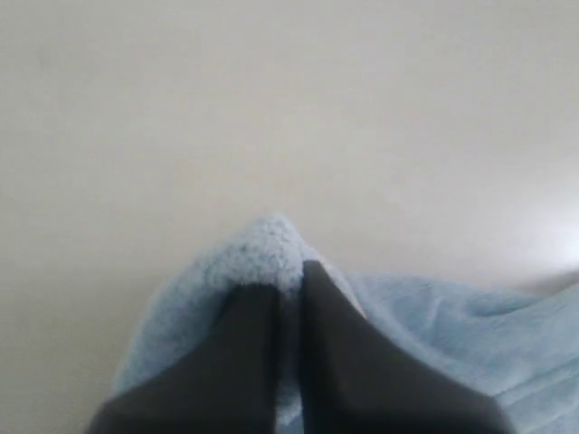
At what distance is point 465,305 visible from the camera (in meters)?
0.258

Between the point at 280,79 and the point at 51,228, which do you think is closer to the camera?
the point at 51,228

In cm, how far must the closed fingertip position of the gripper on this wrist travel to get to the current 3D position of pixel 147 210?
9.6

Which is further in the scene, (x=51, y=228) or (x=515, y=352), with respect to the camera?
(x=515, y=352)

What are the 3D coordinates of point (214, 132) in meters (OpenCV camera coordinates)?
(-0.034, -0.030, 0.208)

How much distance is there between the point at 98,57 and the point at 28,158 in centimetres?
5.1

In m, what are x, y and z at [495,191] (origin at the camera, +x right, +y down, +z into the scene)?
(0.134, -0.004, 0.291)

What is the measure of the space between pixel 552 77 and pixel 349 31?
18.4cm

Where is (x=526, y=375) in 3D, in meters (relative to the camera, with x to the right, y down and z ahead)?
(0.133, 0.100, 0.251)

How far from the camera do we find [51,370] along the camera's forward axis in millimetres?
166

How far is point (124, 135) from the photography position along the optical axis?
0.620ft

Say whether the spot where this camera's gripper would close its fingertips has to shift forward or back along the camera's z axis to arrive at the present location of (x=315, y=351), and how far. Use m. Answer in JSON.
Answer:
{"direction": "back", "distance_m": 0.043}

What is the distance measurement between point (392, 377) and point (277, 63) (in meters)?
0.191

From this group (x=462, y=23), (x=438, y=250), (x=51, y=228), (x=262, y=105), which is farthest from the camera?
(x=462, y=23)

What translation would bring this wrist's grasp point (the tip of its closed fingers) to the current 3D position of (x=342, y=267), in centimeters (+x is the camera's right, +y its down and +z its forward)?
(2.6, 0.4, 10.9)

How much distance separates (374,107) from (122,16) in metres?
0.137

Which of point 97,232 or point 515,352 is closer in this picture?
point 97,232

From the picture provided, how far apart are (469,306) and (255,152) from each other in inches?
6.05

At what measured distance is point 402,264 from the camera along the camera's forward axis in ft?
0.810

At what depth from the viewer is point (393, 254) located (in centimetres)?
24.5

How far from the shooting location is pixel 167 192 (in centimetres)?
19.4

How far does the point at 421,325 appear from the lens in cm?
23.9

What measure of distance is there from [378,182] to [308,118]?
0.176ft

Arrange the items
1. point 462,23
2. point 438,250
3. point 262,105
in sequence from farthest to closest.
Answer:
point 462,23, point 438,250, point 262,105

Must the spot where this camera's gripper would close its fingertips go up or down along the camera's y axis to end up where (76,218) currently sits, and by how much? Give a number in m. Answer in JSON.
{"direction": "up", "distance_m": 0.023}

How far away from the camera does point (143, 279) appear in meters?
0.185

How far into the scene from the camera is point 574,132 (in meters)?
0.341
